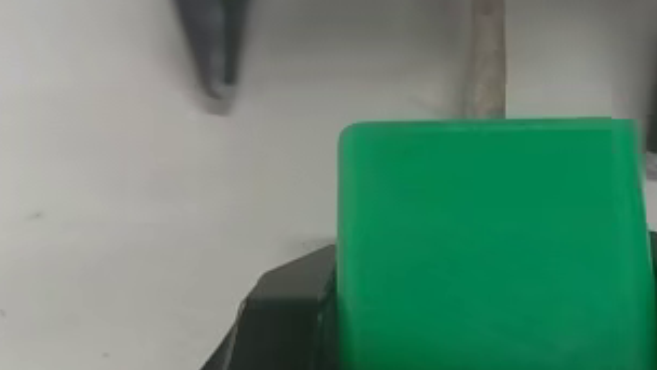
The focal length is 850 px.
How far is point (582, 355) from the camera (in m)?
0.07
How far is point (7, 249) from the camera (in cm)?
10.4
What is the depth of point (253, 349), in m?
0.07
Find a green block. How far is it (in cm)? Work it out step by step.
Position in the image: (498, 316)
Edges: (337, 300), (653, 292)
Apparent size = sqrt((653 - 337)^2 + (300 - 292)^2) = 316 px
True size: about 2.8 cm
Depth = focal length * true size / apparent size = 850 * 2.8 / 316 = 7.5 cm
